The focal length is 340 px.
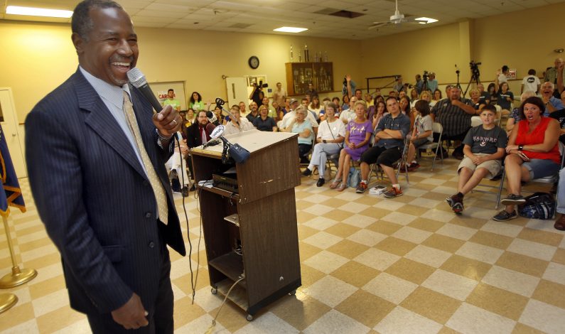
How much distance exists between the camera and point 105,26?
996mm

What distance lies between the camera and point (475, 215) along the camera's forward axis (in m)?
3.59

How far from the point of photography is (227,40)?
32.8 ft

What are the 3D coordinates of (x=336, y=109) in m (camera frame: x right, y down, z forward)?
(0.96, -1.02, 6.13)

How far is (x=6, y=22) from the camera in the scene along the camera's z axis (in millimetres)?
6832

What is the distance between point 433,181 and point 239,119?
2977mm

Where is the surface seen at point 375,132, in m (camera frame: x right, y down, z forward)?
(1.34, -0.50, 4.93)

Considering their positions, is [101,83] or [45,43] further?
[45,43]

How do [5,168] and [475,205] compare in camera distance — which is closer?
[5,168]

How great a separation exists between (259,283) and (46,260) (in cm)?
242

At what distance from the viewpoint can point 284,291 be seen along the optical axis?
2.36 meters

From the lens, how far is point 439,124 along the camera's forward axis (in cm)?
568

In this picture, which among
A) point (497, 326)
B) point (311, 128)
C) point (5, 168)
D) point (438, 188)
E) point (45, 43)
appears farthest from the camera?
point (45, 43)

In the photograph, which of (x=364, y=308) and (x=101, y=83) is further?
(x=364, y=308)

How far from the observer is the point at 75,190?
0.92 metres

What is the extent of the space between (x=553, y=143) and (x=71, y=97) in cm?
410

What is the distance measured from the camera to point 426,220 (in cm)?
358

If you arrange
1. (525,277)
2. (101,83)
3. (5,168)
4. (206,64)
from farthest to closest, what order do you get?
(206,64) → (5,168) → (525,277) → (101,83)

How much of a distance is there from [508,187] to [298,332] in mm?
2788

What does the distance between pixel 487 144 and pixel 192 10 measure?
624 centimetres

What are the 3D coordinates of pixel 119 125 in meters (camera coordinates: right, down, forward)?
(-0.50, -0.13, 1.06)

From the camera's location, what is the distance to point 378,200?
4.33m

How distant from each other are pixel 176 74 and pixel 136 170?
28.5 feet
